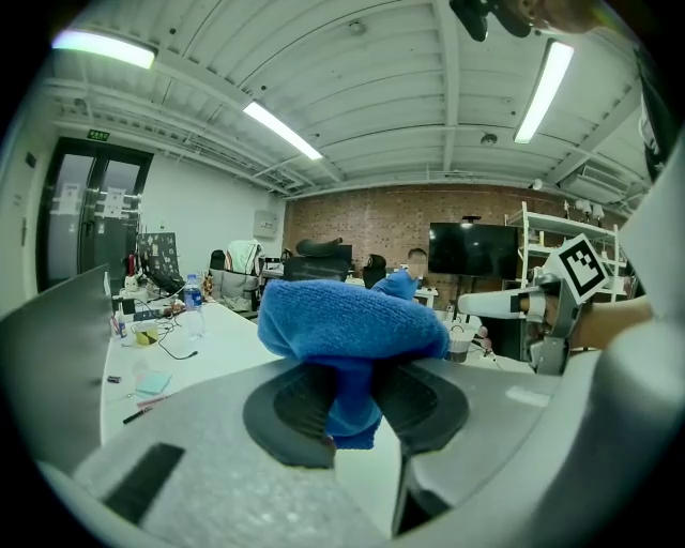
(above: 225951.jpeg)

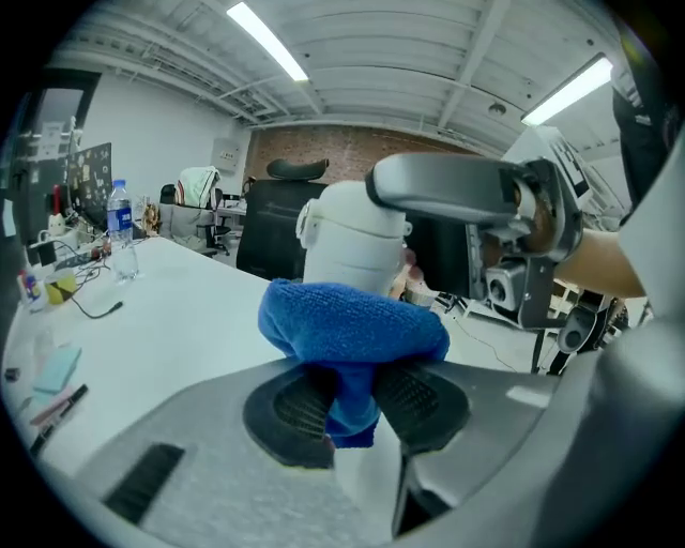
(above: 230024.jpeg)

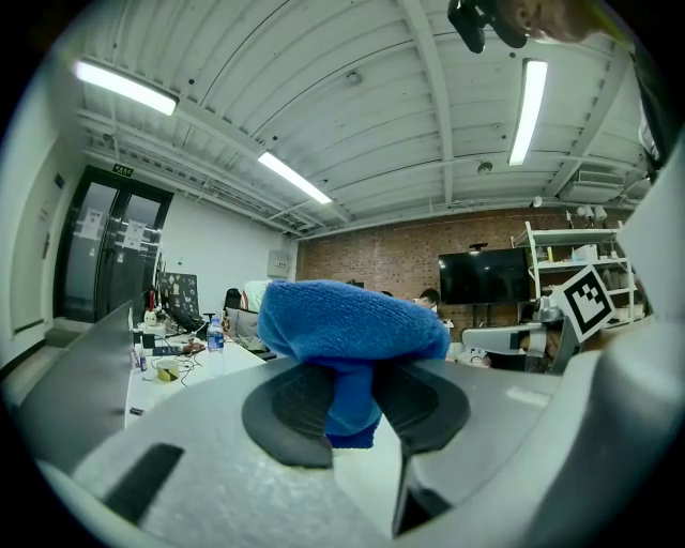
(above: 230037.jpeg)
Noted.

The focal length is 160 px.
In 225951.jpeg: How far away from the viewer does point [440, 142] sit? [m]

1.81 m

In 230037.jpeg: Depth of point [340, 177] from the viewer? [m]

2.35 m

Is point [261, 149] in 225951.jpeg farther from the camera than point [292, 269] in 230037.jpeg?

no

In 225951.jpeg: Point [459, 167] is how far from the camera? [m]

2.26 m

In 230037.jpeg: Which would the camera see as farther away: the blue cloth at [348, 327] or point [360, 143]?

point [360, 143]

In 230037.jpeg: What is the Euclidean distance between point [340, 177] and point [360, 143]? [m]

0.73 m

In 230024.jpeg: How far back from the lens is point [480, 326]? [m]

1.90 m

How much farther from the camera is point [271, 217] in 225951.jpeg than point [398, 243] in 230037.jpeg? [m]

0.62 m

